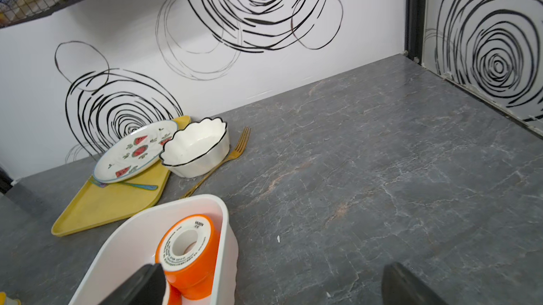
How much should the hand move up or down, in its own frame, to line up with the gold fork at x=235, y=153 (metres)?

down 0.137 m

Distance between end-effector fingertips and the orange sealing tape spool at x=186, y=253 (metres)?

0.207 m

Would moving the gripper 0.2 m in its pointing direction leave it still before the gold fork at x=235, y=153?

yes

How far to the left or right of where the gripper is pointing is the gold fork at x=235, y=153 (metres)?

left 0.074 m

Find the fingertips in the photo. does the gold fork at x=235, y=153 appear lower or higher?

higher

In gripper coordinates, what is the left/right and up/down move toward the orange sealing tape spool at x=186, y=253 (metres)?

left 0.098 m, down 0.136 m

